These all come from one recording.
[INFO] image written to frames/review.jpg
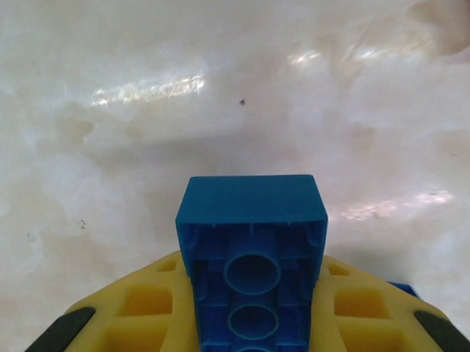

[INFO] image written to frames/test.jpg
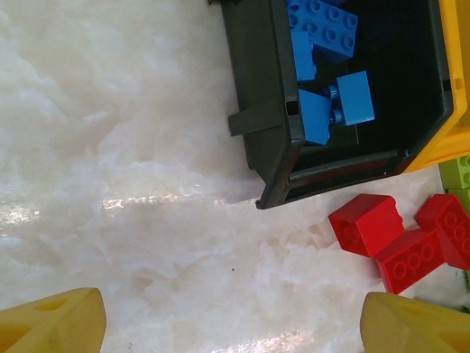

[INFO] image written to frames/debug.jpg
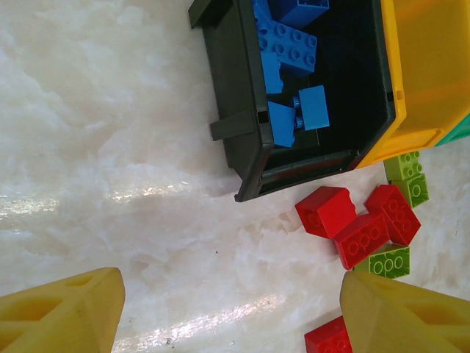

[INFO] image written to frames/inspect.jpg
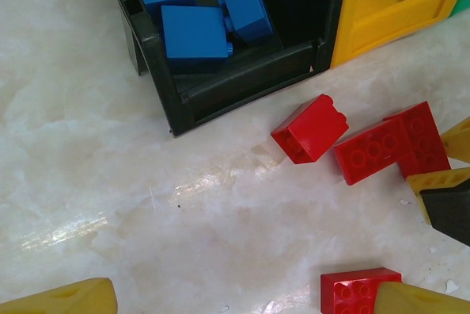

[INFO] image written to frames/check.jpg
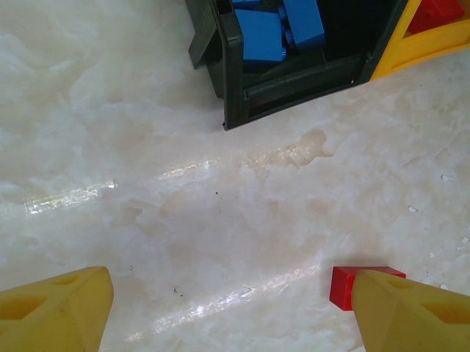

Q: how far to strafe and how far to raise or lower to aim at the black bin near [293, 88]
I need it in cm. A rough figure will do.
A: 4 cm right, then 4 cm up.
